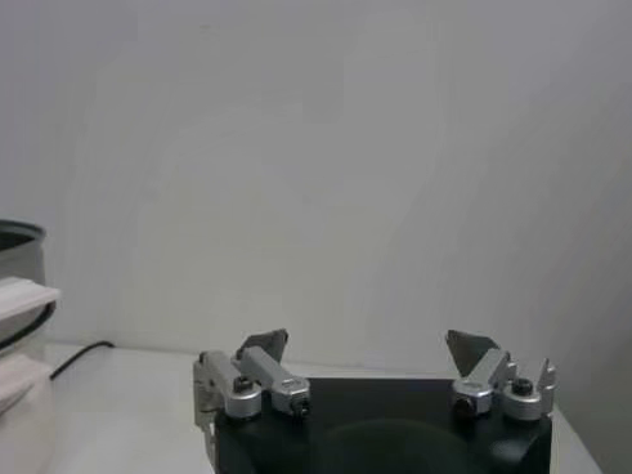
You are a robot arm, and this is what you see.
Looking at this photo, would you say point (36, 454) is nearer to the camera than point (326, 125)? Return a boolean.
true
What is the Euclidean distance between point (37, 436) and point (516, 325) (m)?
0.543 m
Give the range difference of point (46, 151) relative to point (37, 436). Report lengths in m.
0.244 m
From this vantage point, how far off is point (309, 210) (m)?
0.570 m
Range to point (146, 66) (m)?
0.584 m
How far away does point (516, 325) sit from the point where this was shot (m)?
0.545 m
